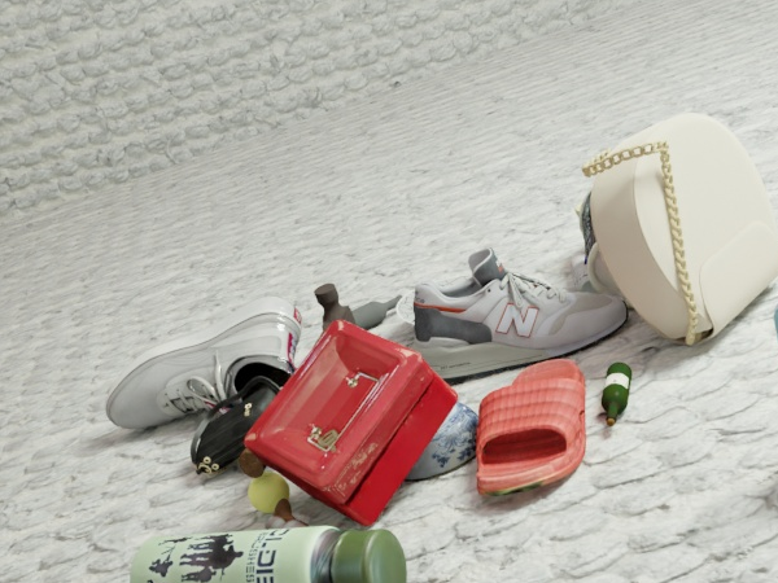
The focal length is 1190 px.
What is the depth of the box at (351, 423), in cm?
110.2
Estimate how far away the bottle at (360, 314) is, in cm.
152.0
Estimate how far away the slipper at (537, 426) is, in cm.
111.3
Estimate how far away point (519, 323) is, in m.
1.232
